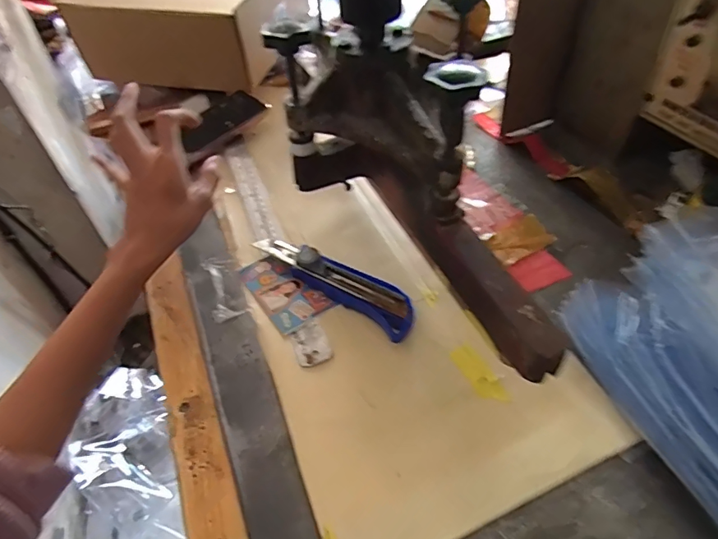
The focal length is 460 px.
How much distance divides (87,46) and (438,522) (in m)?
0.691

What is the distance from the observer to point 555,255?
0.432m

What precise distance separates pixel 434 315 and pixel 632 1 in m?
0.353

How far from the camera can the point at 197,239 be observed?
469 millimetres

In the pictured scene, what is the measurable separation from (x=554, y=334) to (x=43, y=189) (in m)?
1.318

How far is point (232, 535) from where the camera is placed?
28.7cm

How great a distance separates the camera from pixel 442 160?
0.984 ft

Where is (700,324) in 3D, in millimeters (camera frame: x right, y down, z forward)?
(214, 34, 290)

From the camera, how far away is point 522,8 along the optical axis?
0.456 meters

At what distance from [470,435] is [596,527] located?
3.45 inches

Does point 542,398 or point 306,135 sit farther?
point 306,135

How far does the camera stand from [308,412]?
1.085ft

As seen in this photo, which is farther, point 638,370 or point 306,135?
point 306,135

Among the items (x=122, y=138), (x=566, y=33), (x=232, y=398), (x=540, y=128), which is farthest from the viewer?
(x=540, y=128)

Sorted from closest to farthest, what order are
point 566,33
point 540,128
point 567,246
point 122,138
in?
point 122,138, point 567,246, point 566,33, point 540,128

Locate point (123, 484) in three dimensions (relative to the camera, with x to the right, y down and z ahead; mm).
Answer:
(-544, 497, 1072)

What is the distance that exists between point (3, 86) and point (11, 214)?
264 mm

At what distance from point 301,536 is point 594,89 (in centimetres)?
51.3

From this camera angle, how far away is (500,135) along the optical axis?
56.4 cm

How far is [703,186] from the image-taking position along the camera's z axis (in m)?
0.458

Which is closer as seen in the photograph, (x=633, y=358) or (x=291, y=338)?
(x=633, y=358)

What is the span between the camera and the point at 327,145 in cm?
40.4

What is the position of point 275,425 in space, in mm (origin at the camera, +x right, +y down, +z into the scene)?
(-59, 110, 328)
